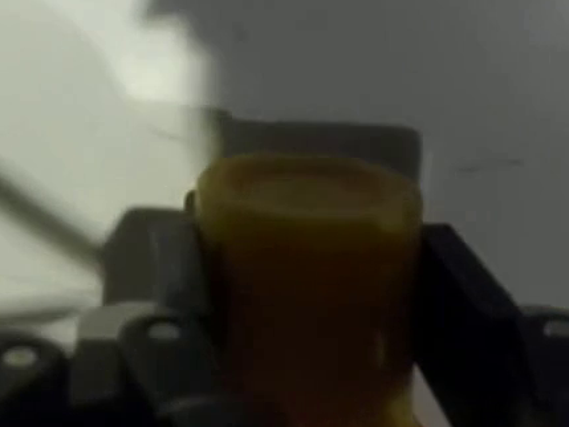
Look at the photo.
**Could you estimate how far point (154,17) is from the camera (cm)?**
Approx. 18.0 centimeters.

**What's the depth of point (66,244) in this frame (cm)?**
Approx. 19.8 centimeters.

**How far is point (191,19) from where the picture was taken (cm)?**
Approx. 18.1 centimeters.

